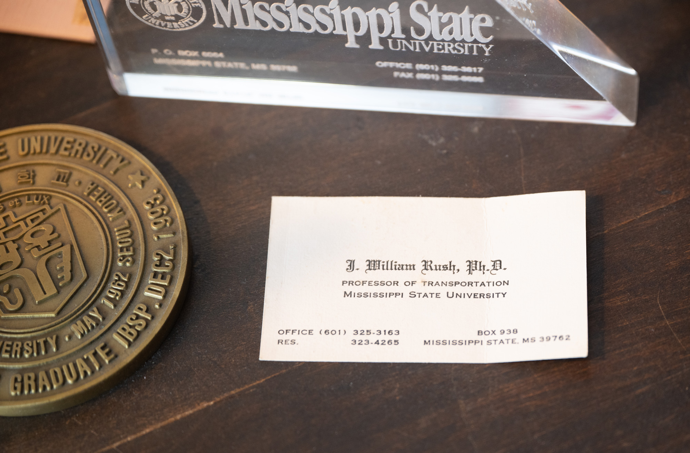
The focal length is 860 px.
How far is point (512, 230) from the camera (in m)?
0.240
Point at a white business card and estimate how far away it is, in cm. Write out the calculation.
Position in the image: (425, 279)
Edge pixels: (267, 282), (585, 274)
Span in the image = √((585 − 267)² + (282 − 274)²) = 318 px
Actual span ≈ 8.8 cm
Depth = focal length × actual span ÷ span in the image = 860 × 8.8 ÷ 318 = 23.8 cm
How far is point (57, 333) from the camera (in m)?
0.228
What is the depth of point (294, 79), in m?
0.258
